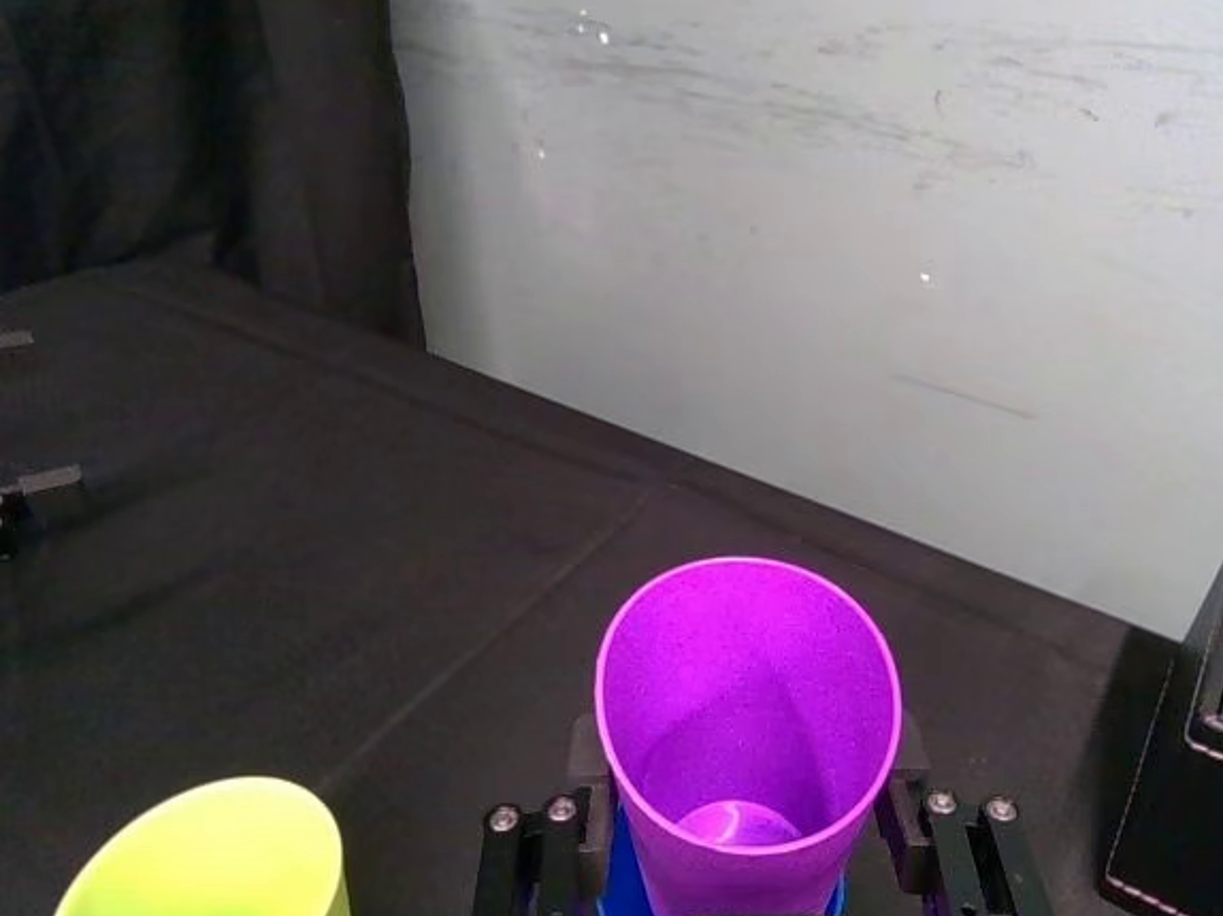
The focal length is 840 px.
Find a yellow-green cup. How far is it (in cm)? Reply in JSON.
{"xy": [224, 882], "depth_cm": 23.4}
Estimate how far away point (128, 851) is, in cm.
21.2
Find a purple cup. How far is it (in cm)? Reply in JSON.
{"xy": [746, 676], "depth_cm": 18.7}
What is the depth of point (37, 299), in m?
0.670
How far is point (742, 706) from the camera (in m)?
0.191
